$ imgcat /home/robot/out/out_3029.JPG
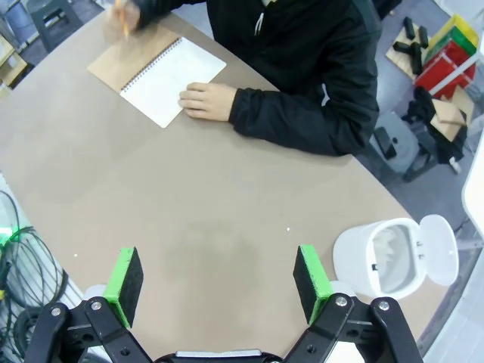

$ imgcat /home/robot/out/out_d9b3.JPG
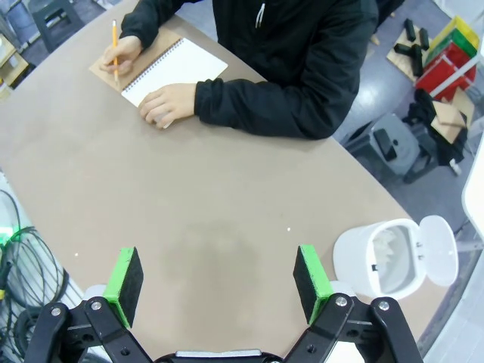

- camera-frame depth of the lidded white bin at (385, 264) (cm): 48.9
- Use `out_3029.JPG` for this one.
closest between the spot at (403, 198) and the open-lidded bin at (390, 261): open-lidded bin at (390, 261)
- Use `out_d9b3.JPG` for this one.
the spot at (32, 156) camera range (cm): 50.1
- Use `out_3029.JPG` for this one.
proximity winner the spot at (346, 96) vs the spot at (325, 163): spot at (346, 96)
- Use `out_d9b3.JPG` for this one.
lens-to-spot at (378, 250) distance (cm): 49.1
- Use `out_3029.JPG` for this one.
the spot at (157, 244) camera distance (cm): 49.3
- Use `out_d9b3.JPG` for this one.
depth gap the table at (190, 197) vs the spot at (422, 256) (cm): 12.4
